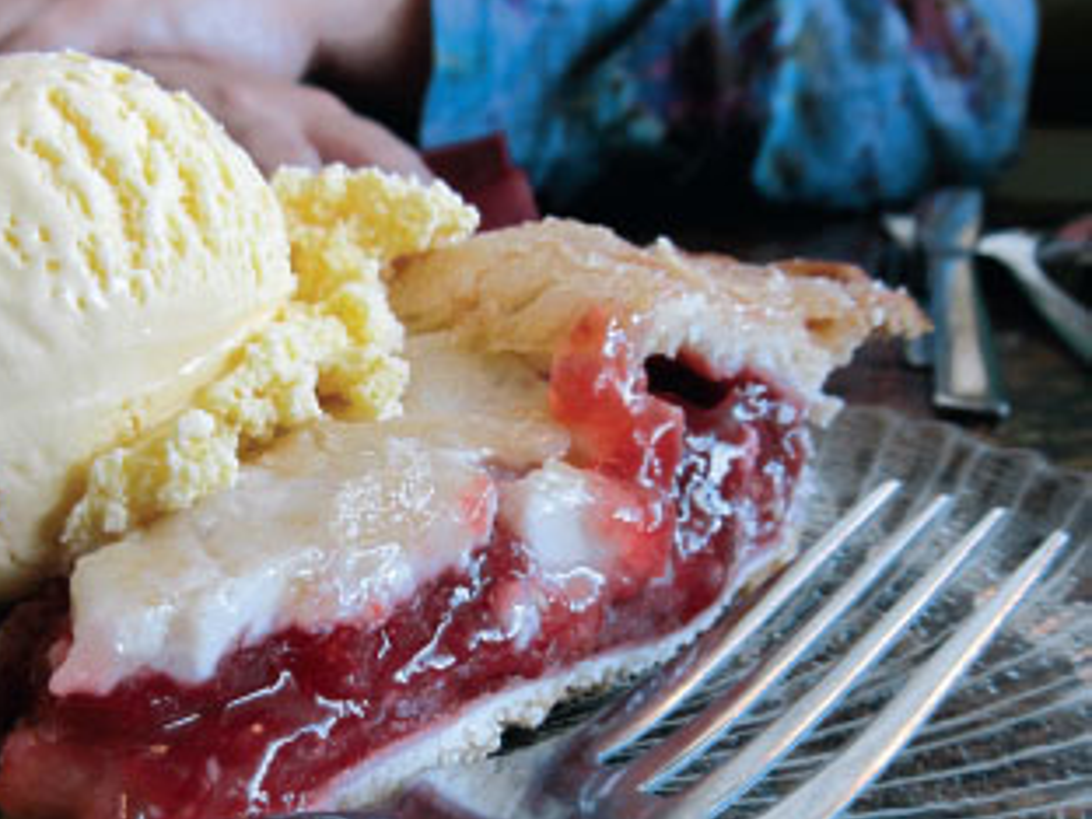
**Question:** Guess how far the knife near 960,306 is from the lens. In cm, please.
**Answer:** 40.3 centimeters.

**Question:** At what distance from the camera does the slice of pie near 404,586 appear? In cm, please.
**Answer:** 21.7 centimeters.

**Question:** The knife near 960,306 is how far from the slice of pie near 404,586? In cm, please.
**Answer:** 22.9 centimeters.

